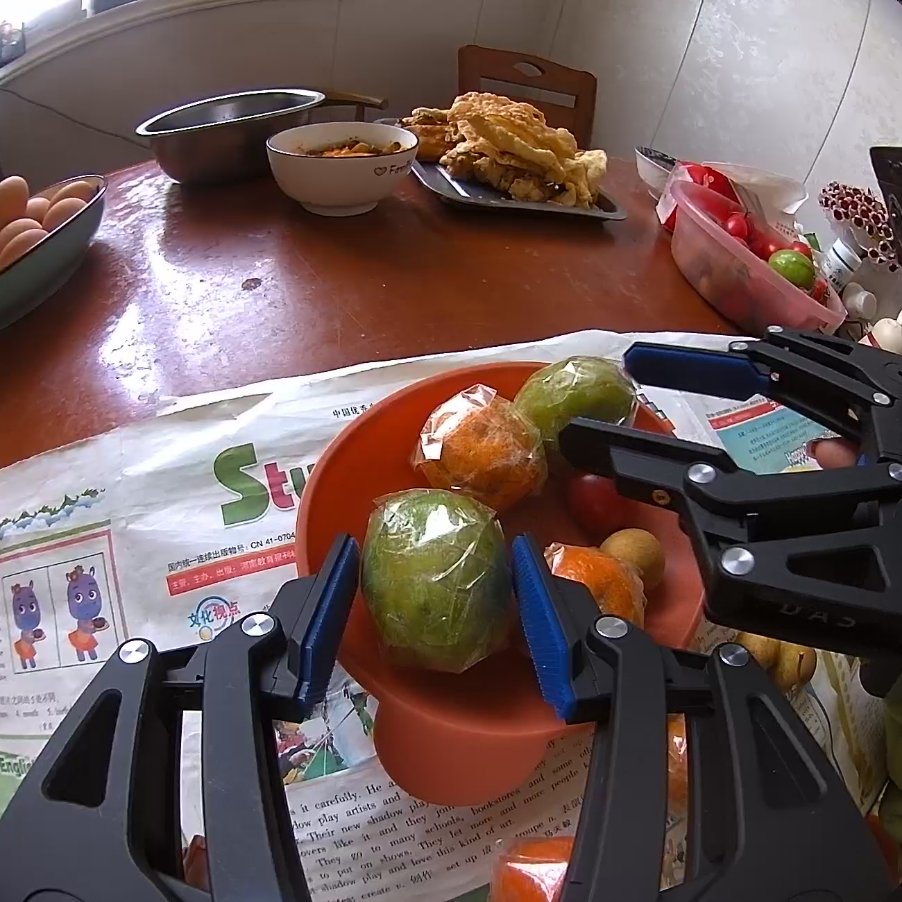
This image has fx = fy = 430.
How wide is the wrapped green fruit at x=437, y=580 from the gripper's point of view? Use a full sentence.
The real-world width of the wrapped green fruit at x=437, y=580 is close to 4.1 centimeters.
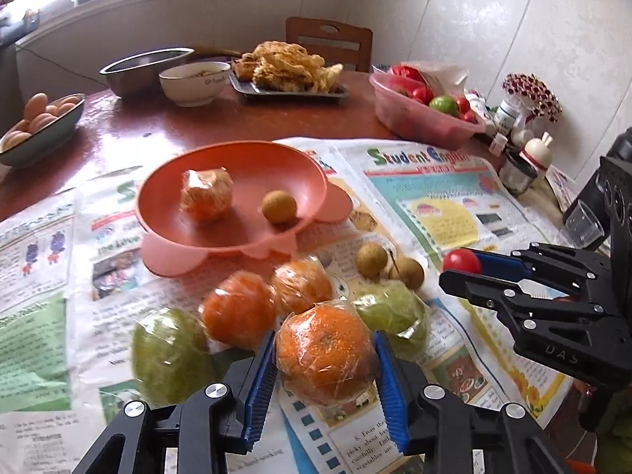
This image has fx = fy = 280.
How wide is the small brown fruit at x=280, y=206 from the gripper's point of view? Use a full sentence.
The real-world width of the small brown fruit at x=280, y=206 is close to 2.8 centimeters.
